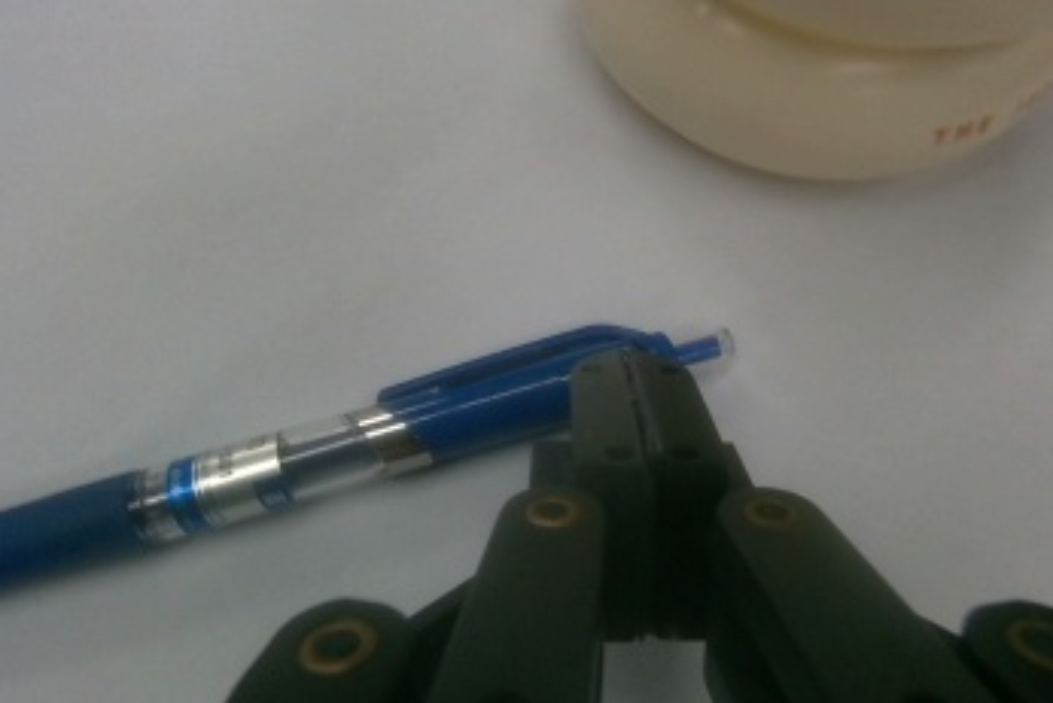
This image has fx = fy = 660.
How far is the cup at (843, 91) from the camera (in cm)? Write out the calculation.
True size: about 7.4 cm
Endpoints: (625, 91), (1042, 91)
Size in pixels = 1042 - 625 = 417 px
Distance = focal length * true size / size in pixels = 660 * 7.4 / 417 = 11.7 cm
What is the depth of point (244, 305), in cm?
12.0
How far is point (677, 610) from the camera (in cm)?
7.6
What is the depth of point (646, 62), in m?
0.119
